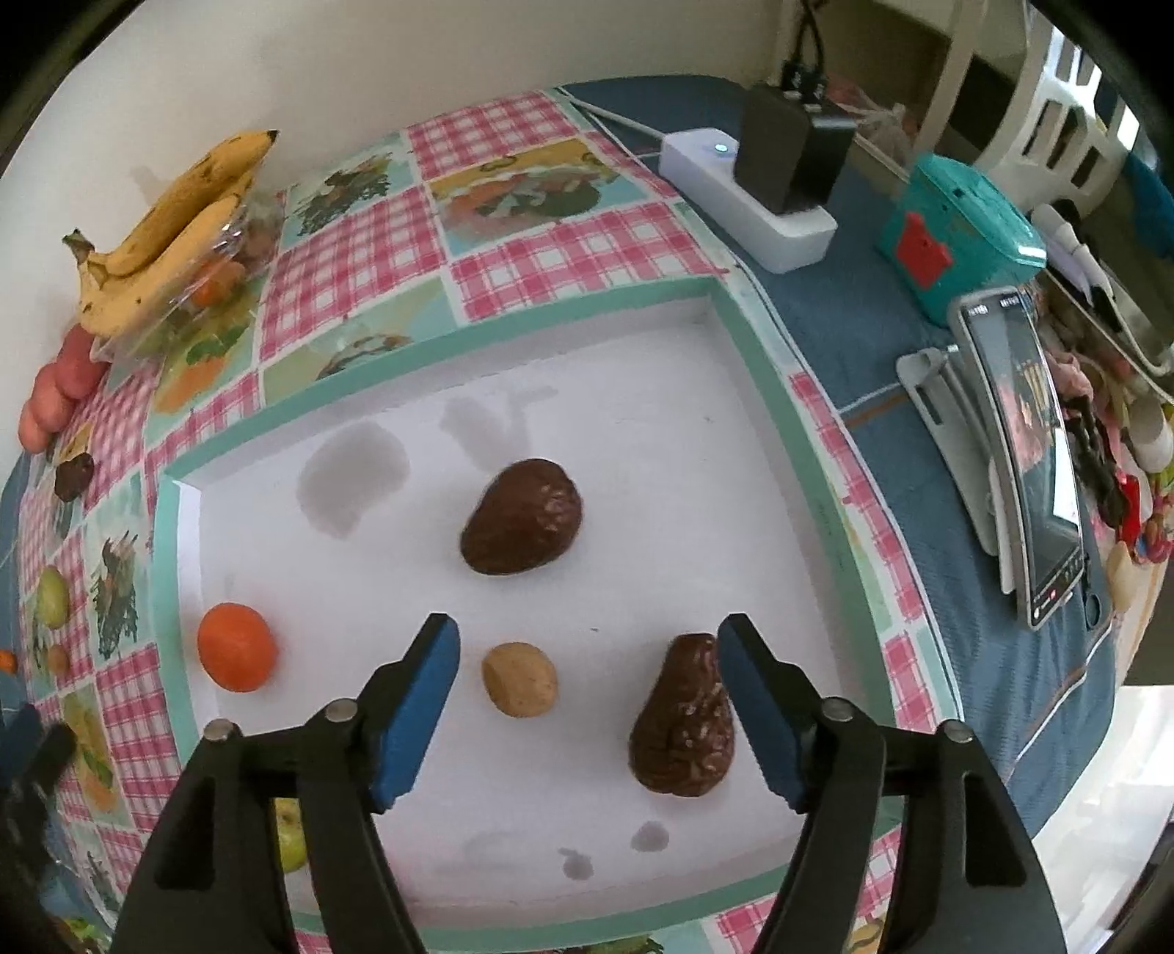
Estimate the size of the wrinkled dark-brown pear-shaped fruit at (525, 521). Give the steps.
True span ≈ 4.3 cm
Edges: (494, 575), (558, 465)
Span in the image = sqrt((558 - 494)^2 + (575 - 465)^2) = 127 px
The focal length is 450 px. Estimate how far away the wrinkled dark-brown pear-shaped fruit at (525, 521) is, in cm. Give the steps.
Distance from the camera = focal length * true span / span in the image = 450 * 4.3 / 127 = 15.2 cm
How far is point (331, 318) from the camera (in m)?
0.203
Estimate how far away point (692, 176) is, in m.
0.208
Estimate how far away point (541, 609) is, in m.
0.161
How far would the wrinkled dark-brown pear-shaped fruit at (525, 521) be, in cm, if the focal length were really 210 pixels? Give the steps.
Distance from the camera = focal length * true span / span in the image = 210 * 4.3 / 127 = 7.1 cm
